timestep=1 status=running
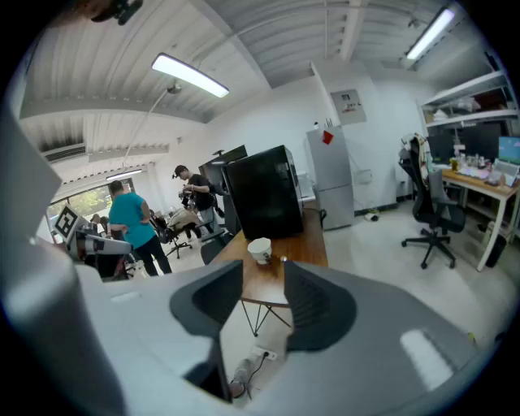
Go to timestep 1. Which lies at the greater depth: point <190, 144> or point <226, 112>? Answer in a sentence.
For point <190, 144> versus point <226, 112>, the deeper object is point <190, 144>.
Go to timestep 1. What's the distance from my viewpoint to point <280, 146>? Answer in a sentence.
The distance between the camera and point <280, 146> comes out to 525 mm.
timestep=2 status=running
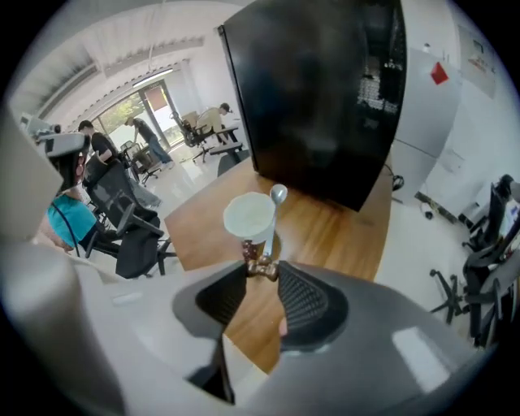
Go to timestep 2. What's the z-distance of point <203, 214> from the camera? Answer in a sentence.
The distance between the lens and point <203, 214> is 364 mm.
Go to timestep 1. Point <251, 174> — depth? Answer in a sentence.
The camera is separated from point <251, 174> by 609 mm.
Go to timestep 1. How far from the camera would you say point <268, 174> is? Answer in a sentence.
Point <268, 174> lies at roughly 582 mm from the camera.
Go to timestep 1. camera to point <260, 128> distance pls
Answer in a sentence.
From where the picture was taken, point <260, 128> is about 2065 mm away.
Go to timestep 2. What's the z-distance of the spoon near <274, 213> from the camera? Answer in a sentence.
The distance from the camera to the spoon near <274, 213> is 220 mm.
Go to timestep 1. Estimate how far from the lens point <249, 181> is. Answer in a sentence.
The z-distance from the camera to point <249, 181> is 623 mm.
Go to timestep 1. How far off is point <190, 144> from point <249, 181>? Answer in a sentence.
The Euclidean distance from point <249, 181> to point <190, 144> measures 3140 mm.
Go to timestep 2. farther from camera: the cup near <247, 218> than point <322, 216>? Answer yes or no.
No
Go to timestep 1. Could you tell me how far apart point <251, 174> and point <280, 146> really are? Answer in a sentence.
Measured point to point, point <251, 174> and point <280, 146> are 199 mm apart.
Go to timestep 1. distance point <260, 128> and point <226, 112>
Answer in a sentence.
Going straight from point <260, 128> to point <226, 112> covers 910 mm.
